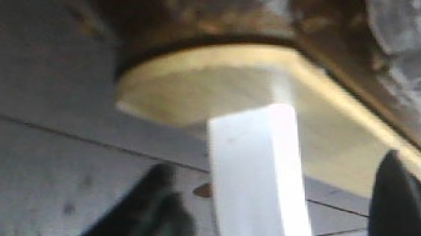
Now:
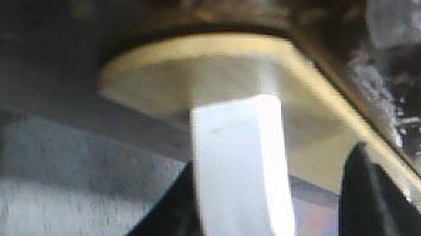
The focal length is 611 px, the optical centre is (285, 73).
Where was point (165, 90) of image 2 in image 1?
moved
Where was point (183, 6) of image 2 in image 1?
moved
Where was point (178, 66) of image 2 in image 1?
moved
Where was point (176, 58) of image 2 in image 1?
moved
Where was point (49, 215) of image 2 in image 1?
out of view
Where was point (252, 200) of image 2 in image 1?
moved
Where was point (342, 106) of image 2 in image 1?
moved
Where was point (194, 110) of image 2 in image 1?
moved
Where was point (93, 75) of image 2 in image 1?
on the gripper
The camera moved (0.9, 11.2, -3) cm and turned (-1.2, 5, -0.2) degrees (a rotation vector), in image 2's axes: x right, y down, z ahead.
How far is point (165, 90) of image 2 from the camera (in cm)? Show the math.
In image 1: it moved, so can't triangulate
Depth ~ 8.7 cm
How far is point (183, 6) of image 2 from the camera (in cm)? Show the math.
In image 1: it moved, so can't triangulate
Depth ~ 7.5 cm
